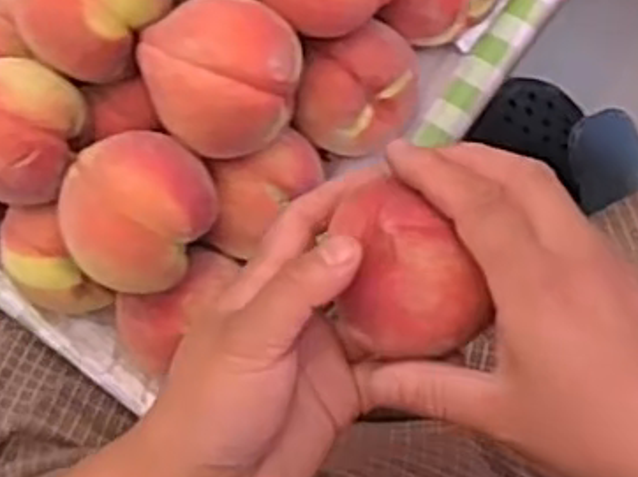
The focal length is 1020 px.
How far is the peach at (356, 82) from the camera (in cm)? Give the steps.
Edges: (369, 22), (369, 155)
Real size ≈ 6.7 cm
Size in the image = 155 - 22 = 133 px
Distance = focal length * real size / size in the image = 1020 * 6.7 / 133 = 51.4 cm
